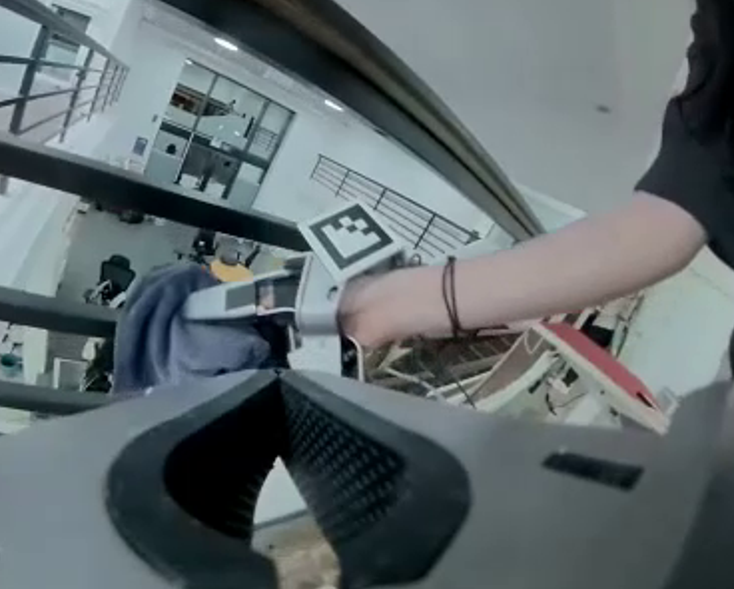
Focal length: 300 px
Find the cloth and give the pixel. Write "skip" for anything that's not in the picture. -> x=160, y=326
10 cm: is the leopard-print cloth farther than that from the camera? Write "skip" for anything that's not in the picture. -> skip
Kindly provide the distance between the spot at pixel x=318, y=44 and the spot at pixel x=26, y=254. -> 138 cm
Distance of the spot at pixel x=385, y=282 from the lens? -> 26 cm
